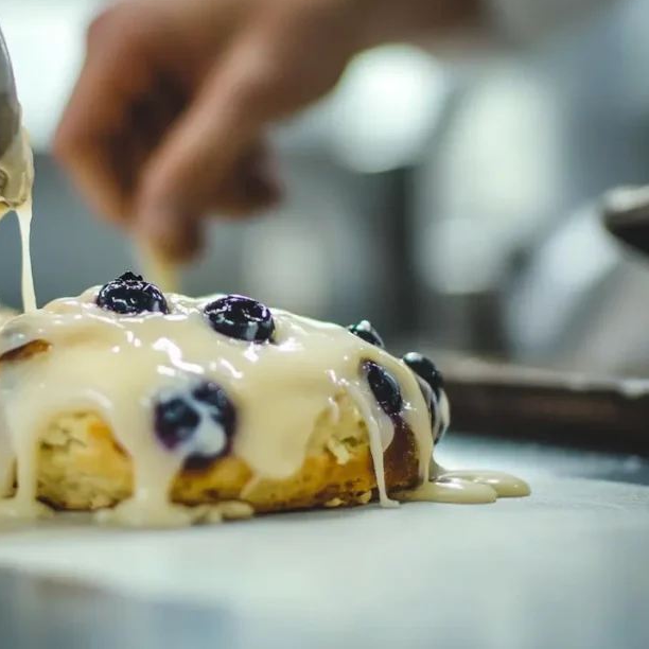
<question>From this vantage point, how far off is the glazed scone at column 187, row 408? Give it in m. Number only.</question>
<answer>0.304</answer>
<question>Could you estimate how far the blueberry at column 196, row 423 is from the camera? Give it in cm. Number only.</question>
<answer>30.4</answer>
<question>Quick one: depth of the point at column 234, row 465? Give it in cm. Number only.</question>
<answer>30.6</answer>
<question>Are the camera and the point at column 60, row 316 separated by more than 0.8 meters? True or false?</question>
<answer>False</answer>
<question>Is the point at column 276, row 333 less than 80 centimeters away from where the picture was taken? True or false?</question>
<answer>True</answer>
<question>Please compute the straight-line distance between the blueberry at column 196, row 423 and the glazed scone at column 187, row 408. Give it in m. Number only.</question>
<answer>0.003</answer>
